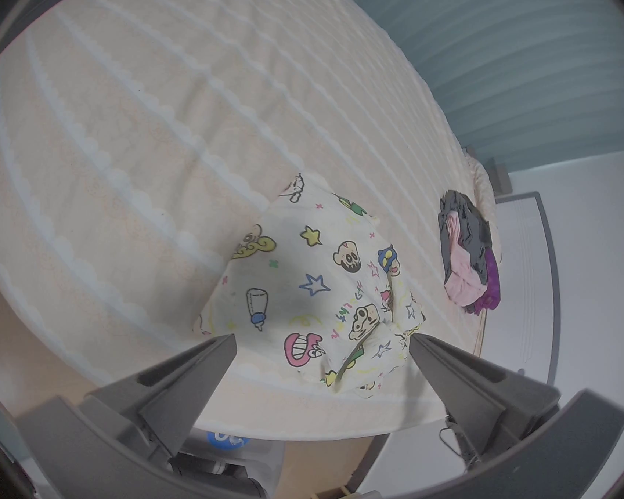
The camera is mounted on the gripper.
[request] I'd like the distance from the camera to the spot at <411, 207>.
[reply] Depth: 37.5 cm.
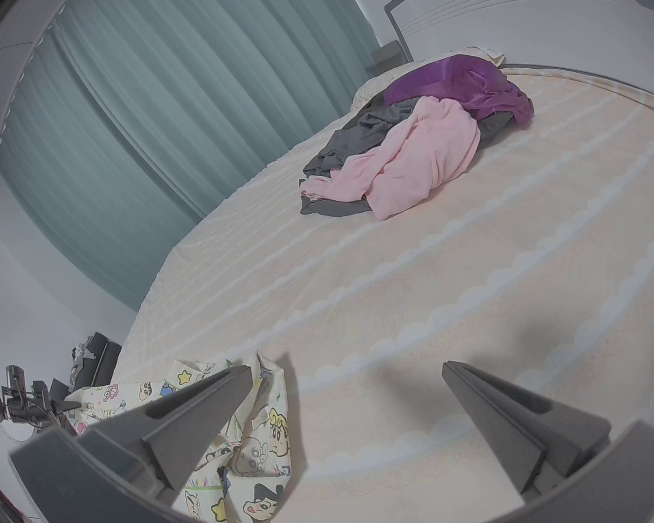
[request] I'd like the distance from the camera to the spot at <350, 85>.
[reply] Depth: 120.2 cm.
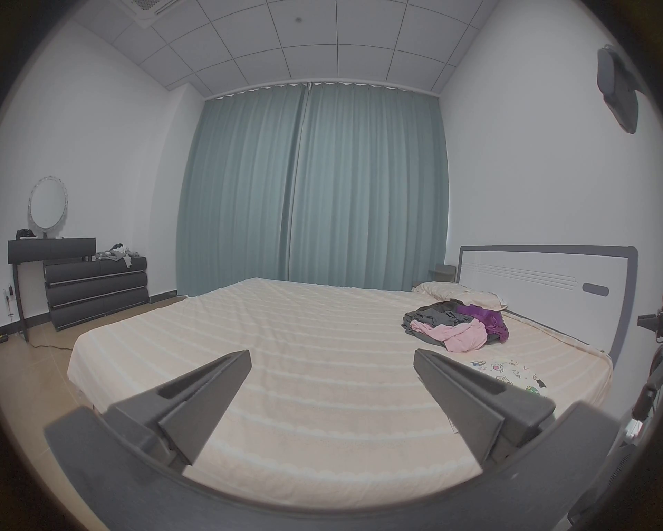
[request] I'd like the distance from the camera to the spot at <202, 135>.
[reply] Depth: 178.5 cm.
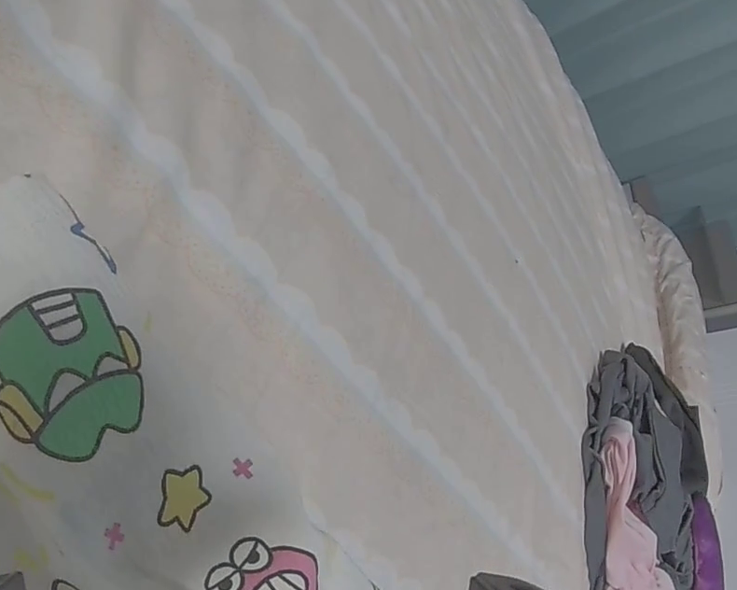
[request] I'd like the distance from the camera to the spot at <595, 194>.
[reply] Depth: 84.3 cm.
